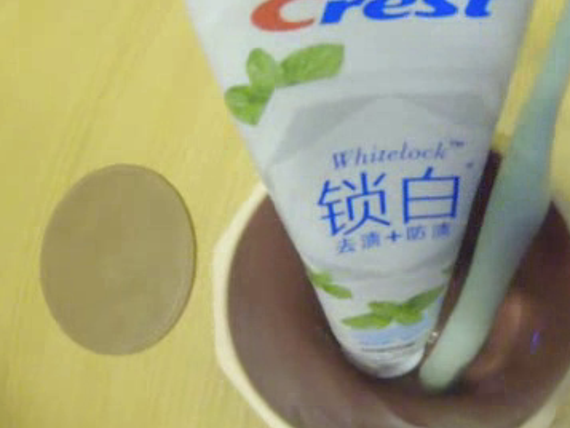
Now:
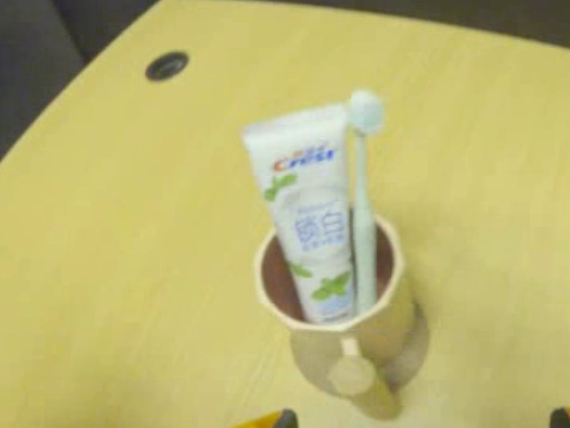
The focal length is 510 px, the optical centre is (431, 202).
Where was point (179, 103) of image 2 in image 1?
out of view
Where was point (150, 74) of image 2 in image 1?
out of view
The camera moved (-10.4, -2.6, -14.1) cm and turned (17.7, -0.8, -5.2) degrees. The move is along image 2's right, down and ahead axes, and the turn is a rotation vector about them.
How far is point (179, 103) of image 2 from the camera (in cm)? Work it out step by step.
In image 1: out of view, so can't triangulate
Estimated depth ≈ 46.5 cm
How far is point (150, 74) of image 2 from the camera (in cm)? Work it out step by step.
In image 1: out of view, so can't triangulate
Estimated depth ≈ 49.5 cm
